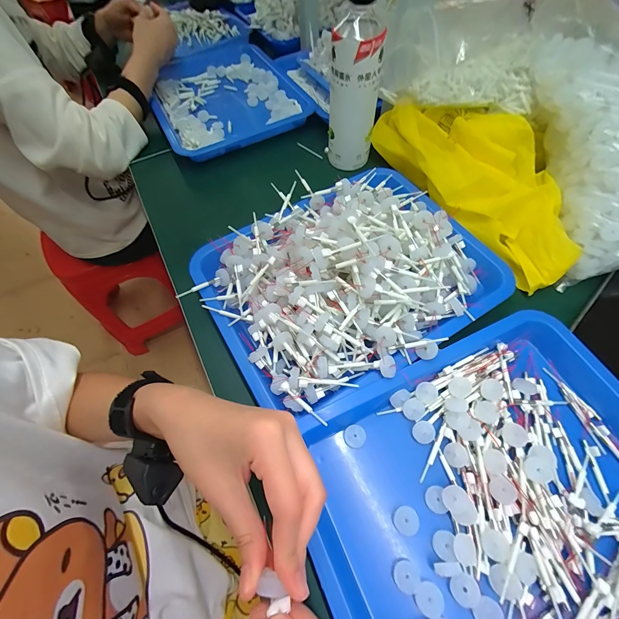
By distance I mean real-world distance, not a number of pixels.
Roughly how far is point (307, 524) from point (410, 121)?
0.488 metres

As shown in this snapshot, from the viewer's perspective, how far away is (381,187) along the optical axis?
39.8cm

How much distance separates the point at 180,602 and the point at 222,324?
32.3 centimetres

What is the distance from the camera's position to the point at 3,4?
1.550ft

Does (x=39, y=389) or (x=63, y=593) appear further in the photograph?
(x=39, y=389)

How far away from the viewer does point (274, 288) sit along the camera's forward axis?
332 millimetres

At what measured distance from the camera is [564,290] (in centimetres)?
38.0

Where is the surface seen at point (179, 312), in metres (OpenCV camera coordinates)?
(-0.457, 0.012, 1.061)

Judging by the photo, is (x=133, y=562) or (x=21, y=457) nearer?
(x=21, y=457)

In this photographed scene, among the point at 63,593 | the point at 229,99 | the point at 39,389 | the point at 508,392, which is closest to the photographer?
the point at 63,593

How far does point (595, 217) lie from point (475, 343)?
0.713 ft

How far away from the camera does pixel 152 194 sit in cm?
62.9

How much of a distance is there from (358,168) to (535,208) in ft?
0.846

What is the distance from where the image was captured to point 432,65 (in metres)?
0.412

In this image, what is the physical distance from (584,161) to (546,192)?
0.044 meters

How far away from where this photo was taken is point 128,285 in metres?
1.290

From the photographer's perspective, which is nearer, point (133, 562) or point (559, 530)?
point (559, 530)

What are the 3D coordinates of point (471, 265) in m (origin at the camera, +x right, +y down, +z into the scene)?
(0.201, -0.054, 0.375)

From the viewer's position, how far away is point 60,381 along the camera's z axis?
289 millimetres

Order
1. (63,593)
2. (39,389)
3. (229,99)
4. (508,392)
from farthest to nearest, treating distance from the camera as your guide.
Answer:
(229,99) > (508,392) > (39,389) > (63,593)

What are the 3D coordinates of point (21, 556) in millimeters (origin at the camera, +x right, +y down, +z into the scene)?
(-198, 170, 208)

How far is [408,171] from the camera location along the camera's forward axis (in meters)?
0.487

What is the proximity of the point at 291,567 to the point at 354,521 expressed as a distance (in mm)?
141
